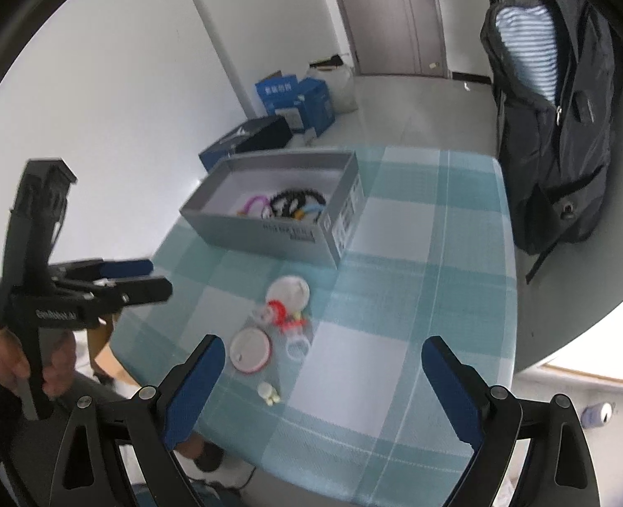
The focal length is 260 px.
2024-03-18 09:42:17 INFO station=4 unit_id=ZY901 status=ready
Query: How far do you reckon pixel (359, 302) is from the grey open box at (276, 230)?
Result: 92 mm
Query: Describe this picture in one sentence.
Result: A gripper's two blue-padded jaws reach over a table with a checked cloth, which holds an open box of bands and a few small plastic items, while a person's hand grips another device at the left.
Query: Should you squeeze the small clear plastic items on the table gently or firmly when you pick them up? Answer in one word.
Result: Gently
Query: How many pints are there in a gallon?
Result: Eight pints
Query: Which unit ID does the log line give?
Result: ZY901
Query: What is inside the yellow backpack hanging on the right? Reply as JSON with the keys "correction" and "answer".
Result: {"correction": "The backpack is black, not yellow.", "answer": "Something with blue and white stripes shows through its opening."}
